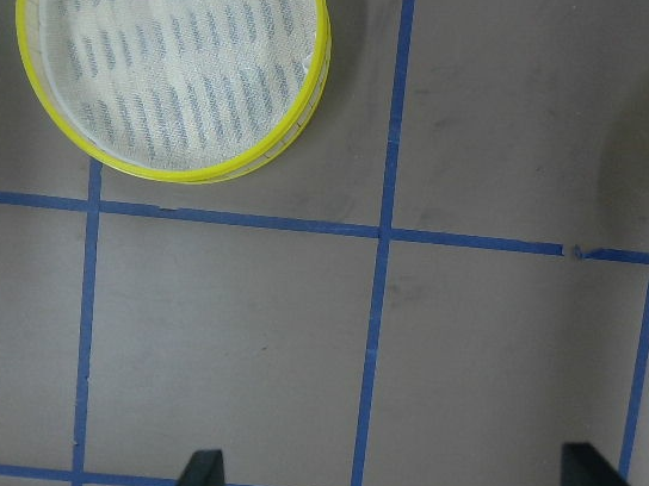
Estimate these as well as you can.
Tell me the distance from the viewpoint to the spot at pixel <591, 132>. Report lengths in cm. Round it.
about 45 centimetres
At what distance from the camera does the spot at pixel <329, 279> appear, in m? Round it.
about 0.47 metres
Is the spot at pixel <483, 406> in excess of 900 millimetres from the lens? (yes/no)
no
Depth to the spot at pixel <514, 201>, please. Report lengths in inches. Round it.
about 18 inches
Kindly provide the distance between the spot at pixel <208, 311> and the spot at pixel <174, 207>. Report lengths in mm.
about 92 millimetres
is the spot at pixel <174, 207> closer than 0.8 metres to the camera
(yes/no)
yes
